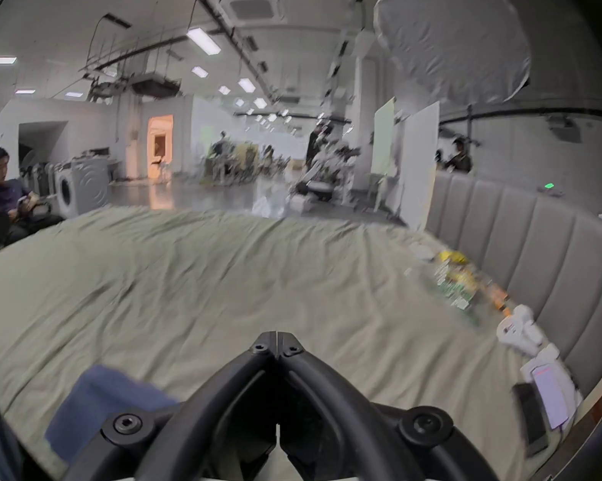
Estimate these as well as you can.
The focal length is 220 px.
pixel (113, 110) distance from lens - 4.43 m
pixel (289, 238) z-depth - 0.78 m
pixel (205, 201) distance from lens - 3.64 m
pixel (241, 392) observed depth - 0.06 m
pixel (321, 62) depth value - 5.51 m
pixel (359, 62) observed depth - 4.59 m
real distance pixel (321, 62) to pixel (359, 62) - 1.58 m
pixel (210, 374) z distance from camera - 0.25 m
